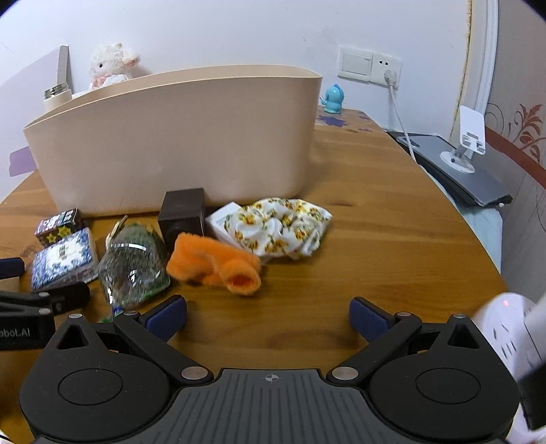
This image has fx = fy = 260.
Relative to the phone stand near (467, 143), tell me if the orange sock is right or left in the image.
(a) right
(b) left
(b)
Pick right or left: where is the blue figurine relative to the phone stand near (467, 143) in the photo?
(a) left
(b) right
(a)
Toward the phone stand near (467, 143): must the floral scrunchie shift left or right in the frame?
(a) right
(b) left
(a)
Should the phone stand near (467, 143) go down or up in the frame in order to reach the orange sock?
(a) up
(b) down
(b)
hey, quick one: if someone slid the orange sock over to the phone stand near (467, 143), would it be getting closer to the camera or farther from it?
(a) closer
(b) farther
(b)
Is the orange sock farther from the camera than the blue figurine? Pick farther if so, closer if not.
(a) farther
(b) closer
(b)
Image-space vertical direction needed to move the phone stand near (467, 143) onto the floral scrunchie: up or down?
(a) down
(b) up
(a)
